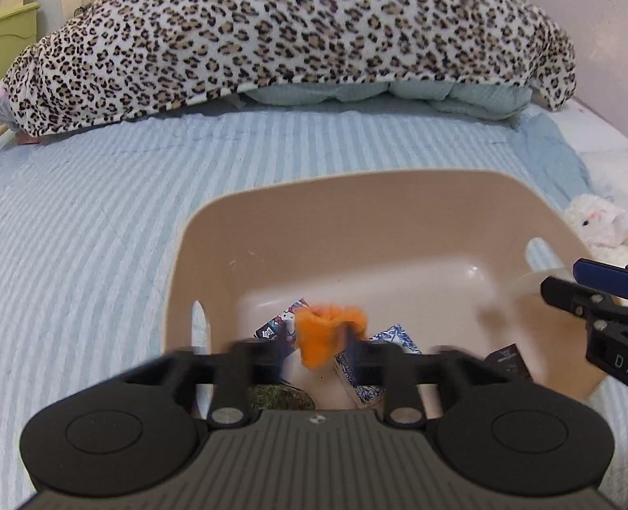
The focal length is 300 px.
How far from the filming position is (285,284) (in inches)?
10.75

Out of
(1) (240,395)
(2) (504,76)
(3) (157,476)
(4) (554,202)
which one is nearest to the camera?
(3) (157,476)

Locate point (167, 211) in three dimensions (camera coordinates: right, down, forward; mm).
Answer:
(-177, -52, 336)

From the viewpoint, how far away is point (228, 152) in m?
0.430

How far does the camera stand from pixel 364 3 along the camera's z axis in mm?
385

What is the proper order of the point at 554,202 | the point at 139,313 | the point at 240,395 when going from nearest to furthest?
1. the point at 240,395
2. the point at 139,313
3. the point at 554,202

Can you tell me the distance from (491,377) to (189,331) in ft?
0.493

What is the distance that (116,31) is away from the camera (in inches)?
15.23

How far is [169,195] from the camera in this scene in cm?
35.6

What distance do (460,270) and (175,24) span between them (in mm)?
595

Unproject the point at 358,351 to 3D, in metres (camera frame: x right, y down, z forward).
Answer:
(0.015, 0.033, 0.100)

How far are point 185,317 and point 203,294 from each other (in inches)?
1.40

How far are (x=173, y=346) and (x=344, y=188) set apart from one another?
0.518 ft

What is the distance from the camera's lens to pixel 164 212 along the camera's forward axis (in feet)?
1.101

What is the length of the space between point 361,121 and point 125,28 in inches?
20.66

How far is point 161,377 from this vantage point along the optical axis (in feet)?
0.252

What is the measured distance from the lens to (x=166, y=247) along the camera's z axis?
0.301m

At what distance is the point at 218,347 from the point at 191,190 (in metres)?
0.241

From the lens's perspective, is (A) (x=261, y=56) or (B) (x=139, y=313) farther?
(A) (x=261, y=56)

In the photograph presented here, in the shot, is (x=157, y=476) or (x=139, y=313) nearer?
(x=157, y=476)

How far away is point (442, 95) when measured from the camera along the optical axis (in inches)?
22.45

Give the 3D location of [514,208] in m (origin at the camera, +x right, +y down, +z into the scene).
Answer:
(0.189, -0.044, 0.240)

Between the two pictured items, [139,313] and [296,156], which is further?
[296,156]
